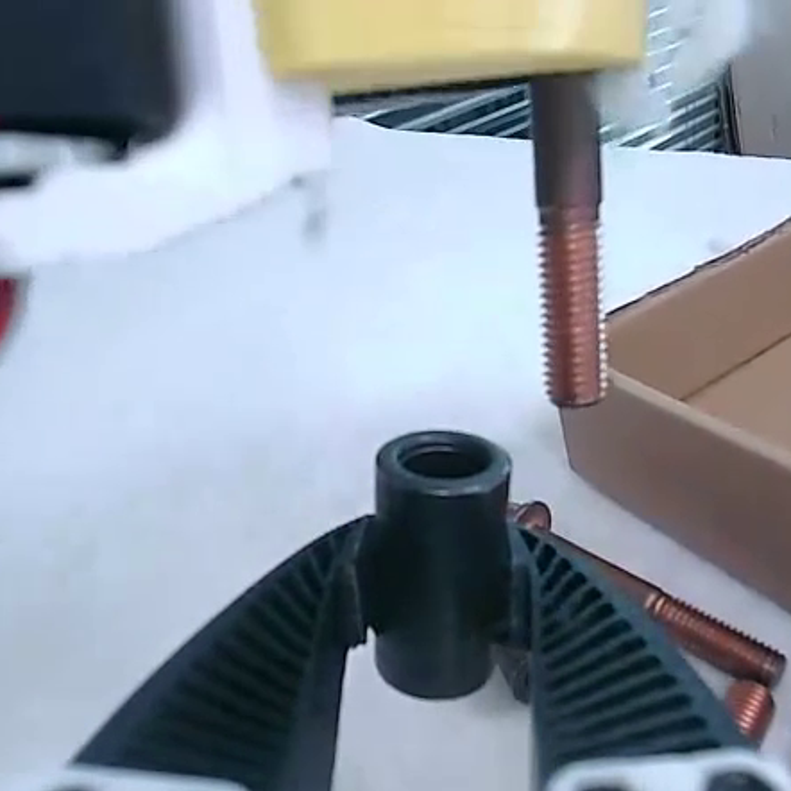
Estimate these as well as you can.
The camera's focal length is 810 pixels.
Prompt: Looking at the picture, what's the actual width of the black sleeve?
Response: 2.0 centimetres wide.

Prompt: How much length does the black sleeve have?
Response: Around 4.0 centimetres long.

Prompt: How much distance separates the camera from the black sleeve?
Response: Roughly 10.9 centimetres from the viewpoint.

